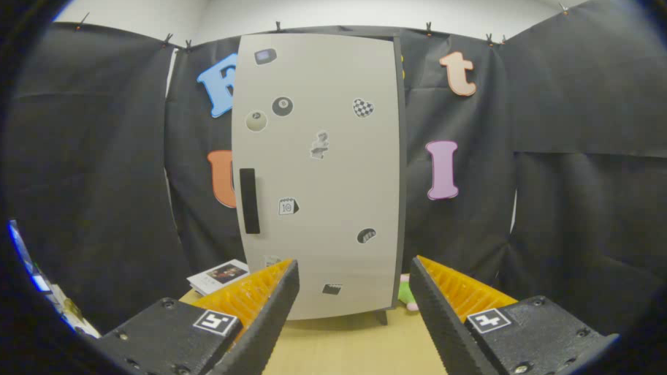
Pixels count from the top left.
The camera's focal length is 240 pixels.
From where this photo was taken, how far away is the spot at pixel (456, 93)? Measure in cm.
About 96.1 cm

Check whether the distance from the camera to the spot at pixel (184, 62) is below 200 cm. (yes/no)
Yes

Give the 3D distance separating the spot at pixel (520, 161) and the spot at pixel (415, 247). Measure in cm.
About 74.9 cm

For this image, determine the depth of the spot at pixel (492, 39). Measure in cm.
About 91.8 cm

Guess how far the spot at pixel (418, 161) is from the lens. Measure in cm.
About 104.4 cm

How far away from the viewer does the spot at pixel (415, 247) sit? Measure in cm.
About 112.2 cm

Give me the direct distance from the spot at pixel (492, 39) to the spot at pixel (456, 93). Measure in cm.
About 62.0 cm

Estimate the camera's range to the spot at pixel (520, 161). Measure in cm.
About 93.8 cm

